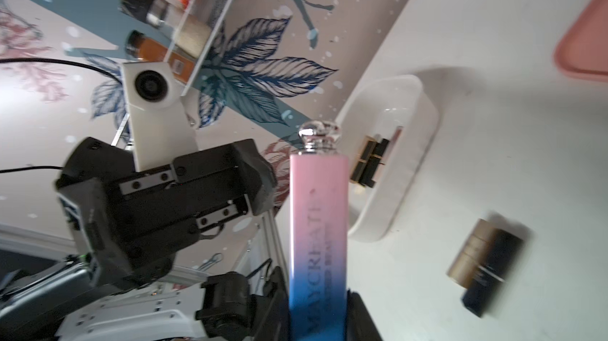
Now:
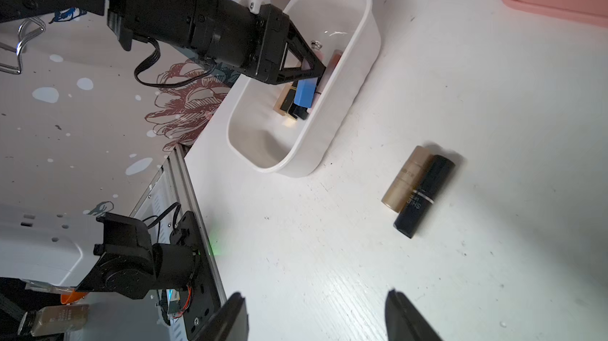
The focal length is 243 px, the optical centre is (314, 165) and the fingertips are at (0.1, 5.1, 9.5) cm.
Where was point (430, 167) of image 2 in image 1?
[495, 242]
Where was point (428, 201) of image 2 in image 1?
[496, 278]
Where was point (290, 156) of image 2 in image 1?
[358, 224]
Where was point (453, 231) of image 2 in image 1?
[531, 315]
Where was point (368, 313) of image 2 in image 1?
out of view
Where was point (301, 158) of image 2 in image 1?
[368, 226]
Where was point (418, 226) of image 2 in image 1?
[487, 305]
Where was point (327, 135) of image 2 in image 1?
[392, 204]
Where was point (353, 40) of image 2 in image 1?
[409, 122]
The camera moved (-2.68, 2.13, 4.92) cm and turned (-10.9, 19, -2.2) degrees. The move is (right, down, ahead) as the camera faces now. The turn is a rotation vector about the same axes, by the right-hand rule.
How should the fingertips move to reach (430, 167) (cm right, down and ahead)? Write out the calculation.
In image 1: (495, 242)
Lens distortion: small
Without the rotation = (495, 242) rotated by (10.9, -19, 2.2) degrees = (386, 189)
Shift in x = 386 - 430 = -44 px
Pixels from centre = 386 - 314 = 72 px
Depth = (focal length * move right - pixels from centre * move ahead) / shift = (243 * (-2.68) - 72 * 4.92) / (-44) = (-651.24 - 354.24) / (-44) = -1005.48 / (-44) = 22.9 cm
Right of the camera = (x - centre x) * depth / focal length = (430 - 314) * 22.9 / 243 = 10.9 cm
Down from the camera = (y - centre y) * depth / focal length = (167 - 165) * 22.9 / 243 = 0.2 cm
Offset = (right, down, depth) - fingertips = (10.9, 0.2, 22.9) - (0.1, 5.1, 9.5) = (10.8, -4.9, 13.4) cm
Between the fingers? no
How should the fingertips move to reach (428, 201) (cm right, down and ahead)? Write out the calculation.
In image 1: (496, 278)
Lens distortion: small
Without the rotation = (496, 278) rotated by (10.9, -19, 2.2) degrees = (383, 217)
Shift in x = 383 - 428 = -45 px
Pixels from centre = 383 - 314 = 69 px
Depth = (focal length * move right - pixels from centre * move ahead) / shift = (243 * (-2.68) - 69 * 4.92) / (-45) = (-651.24 - 339.48) / (-45) = -990.72 / (-45) = 22.0 cm
Right of the camera: about 10.3 cm
Down from the camera: about 3.0 cm
Offset = (right, down, depth) - fingertips = (10.3, 3.0, 22.0) - (0.1, 5.1, 9.5) = (10.2, -2.1, 12.5) cm
Between the fingers? no
